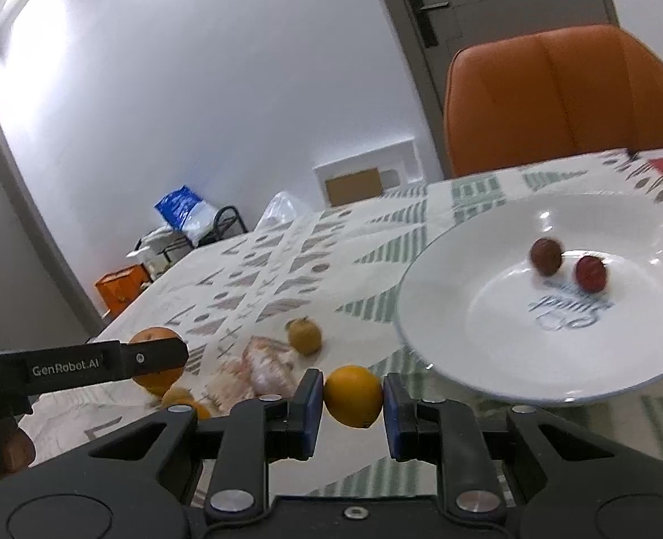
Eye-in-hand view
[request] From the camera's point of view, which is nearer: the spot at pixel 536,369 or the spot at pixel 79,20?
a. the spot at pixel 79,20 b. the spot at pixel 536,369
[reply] b
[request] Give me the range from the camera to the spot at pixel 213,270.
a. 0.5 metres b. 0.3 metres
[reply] a
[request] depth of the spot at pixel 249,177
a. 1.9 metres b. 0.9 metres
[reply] a
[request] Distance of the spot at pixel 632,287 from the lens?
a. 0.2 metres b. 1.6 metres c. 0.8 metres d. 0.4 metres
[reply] a
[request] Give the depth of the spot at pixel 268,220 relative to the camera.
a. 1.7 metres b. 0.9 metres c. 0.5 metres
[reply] a
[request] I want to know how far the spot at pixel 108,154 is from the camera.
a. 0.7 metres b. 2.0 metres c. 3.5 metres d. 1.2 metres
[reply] b
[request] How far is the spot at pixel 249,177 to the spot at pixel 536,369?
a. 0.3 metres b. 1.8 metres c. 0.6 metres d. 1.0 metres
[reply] b
